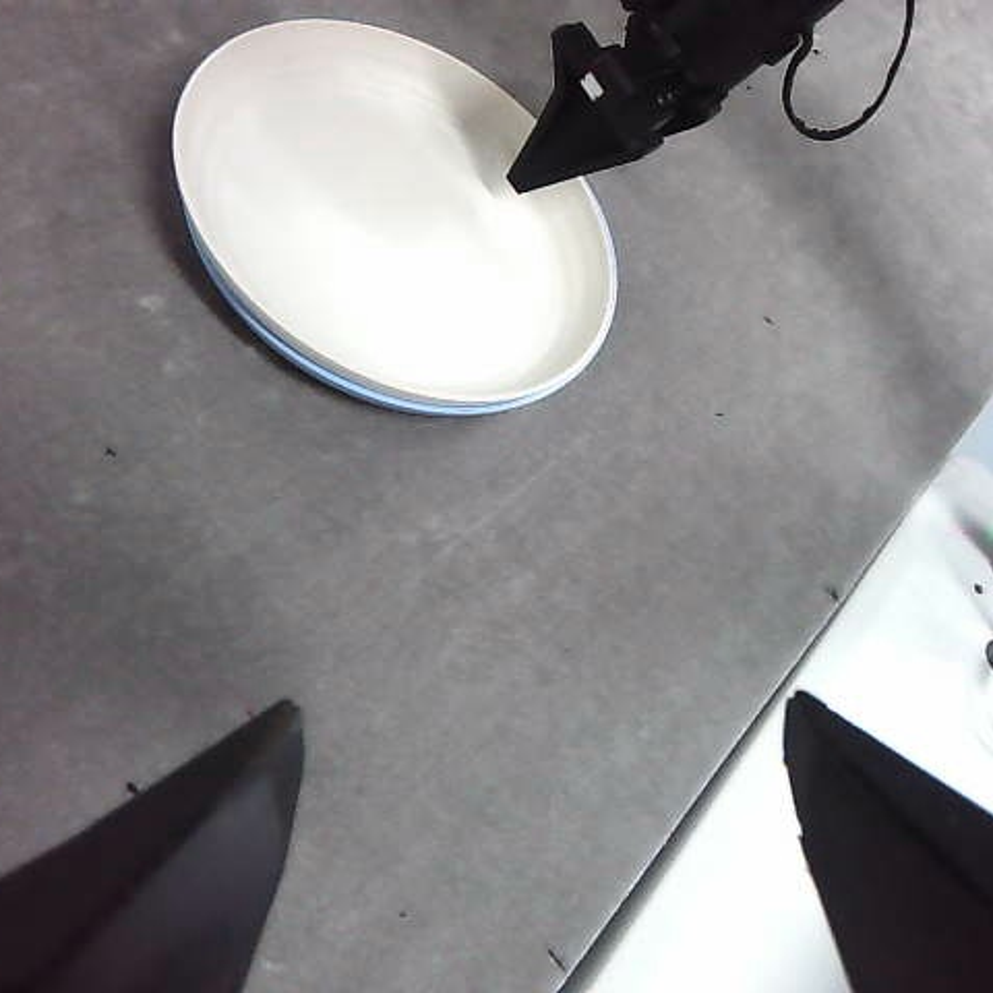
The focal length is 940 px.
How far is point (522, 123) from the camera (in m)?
0.50
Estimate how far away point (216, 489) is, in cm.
36.0
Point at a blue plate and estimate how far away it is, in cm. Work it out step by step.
Position in the image: (315, 369)
Edges: (218, 49), (559, 389)
Apparent size = sqrt((559 - 218)^2 + (389 - 49)^2) = 482 px
True size: about 21.2 cm
Depth = focal length * true size / apparent size = 940 * 21.2 / 482 = 41.3 cm
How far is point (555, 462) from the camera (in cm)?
43.1
